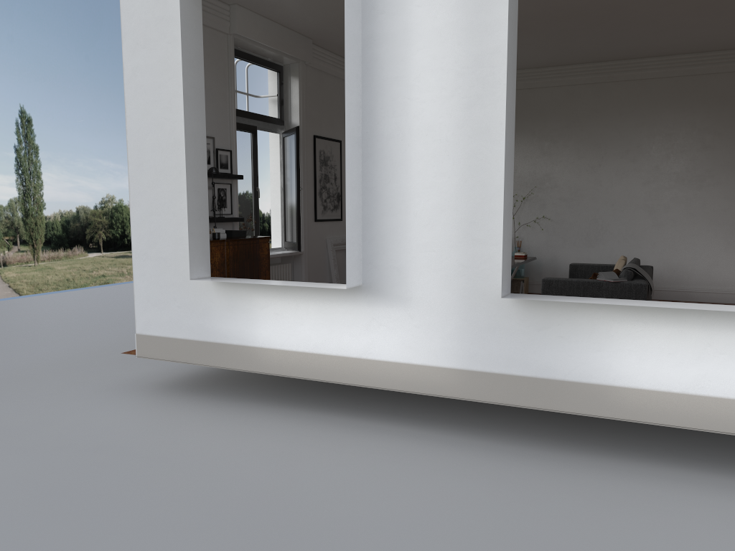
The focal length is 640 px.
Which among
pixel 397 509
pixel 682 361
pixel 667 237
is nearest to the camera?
pixel 397 509

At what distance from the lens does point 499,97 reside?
4.80 metres

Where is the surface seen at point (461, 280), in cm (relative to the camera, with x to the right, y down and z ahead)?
(75, -7, 509)

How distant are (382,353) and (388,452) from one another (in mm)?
846

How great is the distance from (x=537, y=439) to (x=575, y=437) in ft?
1.10

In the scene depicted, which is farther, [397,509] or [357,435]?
[357,435]

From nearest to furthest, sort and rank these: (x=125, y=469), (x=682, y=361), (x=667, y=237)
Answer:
(x=682, y=361) → (x=125, y=469) → (x=667, y=237)

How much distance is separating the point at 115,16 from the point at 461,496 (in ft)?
31.8

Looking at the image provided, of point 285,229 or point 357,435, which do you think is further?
point 285,229

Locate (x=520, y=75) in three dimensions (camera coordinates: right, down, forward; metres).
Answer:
(2.71, -3.80, 11.32)

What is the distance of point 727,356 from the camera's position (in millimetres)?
4341

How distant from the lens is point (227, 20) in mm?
7724

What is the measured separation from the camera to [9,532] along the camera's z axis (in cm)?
383

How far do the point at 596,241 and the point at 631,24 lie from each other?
12.4 feet

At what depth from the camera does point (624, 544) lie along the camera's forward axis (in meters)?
3.68

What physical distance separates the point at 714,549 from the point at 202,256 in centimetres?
465

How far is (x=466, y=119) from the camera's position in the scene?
4926mm

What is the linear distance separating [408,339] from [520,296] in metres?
1.07

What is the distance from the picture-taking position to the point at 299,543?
3700mm

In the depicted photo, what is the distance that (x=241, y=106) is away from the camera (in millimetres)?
8571

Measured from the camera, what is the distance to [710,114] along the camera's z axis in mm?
10161

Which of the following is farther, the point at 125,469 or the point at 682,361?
the point at 125,469

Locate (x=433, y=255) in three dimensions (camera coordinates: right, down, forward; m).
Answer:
(0.53, -0.27, 5.17)
